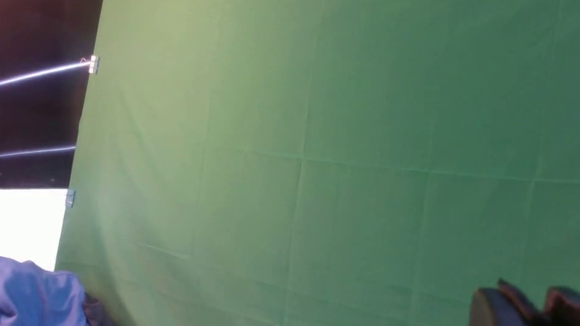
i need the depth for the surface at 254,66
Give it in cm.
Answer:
80.3 cm
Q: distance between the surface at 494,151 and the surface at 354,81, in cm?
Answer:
20.2 cm
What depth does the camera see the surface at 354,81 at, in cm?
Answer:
71.6 cm
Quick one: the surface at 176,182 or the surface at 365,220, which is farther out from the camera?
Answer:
the surface at 176,182
